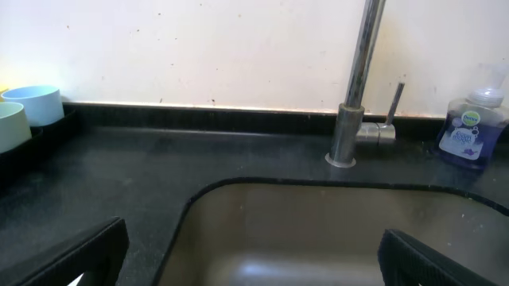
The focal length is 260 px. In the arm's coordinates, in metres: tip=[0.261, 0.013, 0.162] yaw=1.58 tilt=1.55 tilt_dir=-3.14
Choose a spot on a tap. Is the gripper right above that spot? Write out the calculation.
Tap: at (355, 94)
Going straight down, the gripper lands: below the picture
Gap right in the picture: about 0.138 m
Gap up in the picture: about 0.284 m
Picture right, in the arm's axes = (cos(yaw), sin(yaw)) = (cos(1.58), sin(1.58)) = (-0.009, 1.000)
Picture up, in the arm's axes = (-sin(yaw), cos(yaw)) = (-1.000, -0.009)
Move = gap right * picture right + gap up * picture up = 0.138 * (-0.009, 1.000) + 0.284 * (-1.000, -0.009) = (-0.285, 0.135) m
Target = tip + move = (0.261, 0.013) + (-0.285, 0.135) = (-0.024, 0.148) m
Distance to move = sqrt((-0.285)^2 + 0.135^2) = 0.315 m
Lined up (within 0.02 m)? 0.315 >= 0.02, so no
